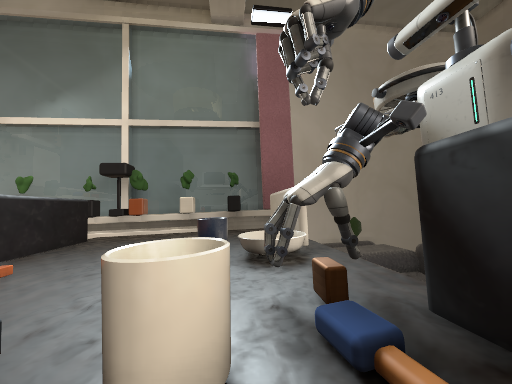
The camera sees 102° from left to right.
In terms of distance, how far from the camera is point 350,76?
6.789 ft

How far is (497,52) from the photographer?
1.415 ft

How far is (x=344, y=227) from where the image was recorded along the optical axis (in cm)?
29.6

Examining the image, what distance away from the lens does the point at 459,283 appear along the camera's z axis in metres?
0.202

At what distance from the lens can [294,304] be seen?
0.262m

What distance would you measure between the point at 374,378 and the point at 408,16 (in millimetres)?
3041

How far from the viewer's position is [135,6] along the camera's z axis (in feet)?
5.993

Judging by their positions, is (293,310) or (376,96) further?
(376,96)

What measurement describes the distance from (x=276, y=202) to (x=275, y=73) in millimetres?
1321

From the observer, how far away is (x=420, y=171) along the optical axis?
0.786 ft

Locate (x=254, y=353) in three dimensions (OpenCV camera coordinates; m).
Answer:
(-0.001, 0.137, 0.177)

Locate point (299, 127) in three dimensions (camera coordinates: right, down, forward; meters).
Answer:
(0.408, -0.605, 1.952)

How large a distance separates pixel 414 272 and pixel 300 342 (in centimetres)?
168.9

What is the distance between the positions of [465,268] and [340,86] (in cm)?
224.6

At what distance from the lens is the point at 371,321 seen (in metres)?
0.172

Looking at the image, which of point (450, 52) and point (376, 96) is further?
point (450, 52)

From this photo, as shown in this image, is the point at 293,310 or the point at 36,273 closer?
the point at 293,310

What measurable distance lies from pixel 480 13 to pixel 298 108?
2.077 metres

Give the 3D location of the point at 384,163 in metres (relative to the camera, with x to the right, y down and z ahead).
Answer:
(1.263, -0.280, 2.047)

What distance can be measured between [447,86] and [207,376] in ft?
2.446

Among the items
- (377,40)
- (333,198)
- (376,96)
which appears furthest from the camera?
(377,40)

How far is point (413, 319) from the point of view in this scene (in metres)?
0.218

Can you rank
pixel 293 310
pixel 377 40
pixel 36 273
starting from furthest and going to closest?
1. pixel 377 40
2. pixel 36 273
3. pixel 293 310
